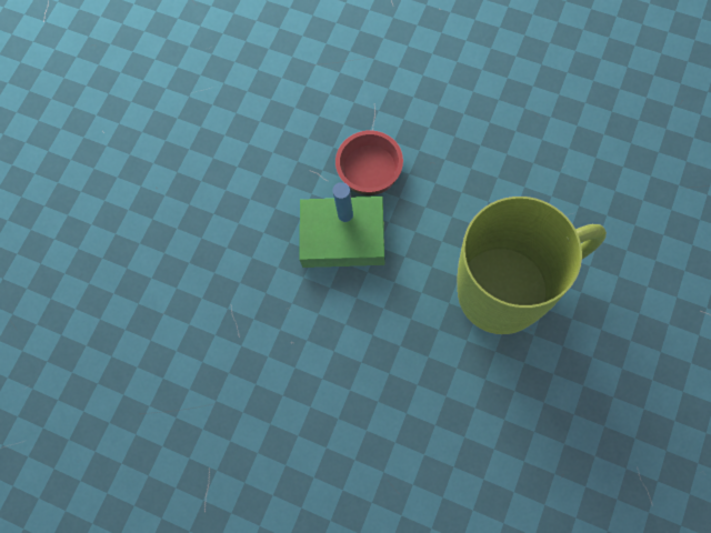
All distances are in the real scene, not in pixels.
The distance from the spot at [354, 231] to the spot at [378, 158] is 7.5cm.
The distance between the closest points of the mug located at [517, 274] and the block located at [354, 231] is 5.7cm.
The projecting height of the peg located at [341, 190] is 4.7cm.
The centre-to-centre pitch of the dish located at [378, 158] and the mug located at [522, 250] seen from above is 14.7cm.
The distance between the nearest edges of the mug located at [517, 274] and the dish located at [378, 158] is 8.5cm.
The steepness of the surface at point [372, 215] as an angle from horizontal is 0°.
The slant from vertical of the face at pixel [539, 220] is 1°.
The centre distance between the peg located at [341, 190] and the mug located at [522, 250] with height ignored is 13.3cm.
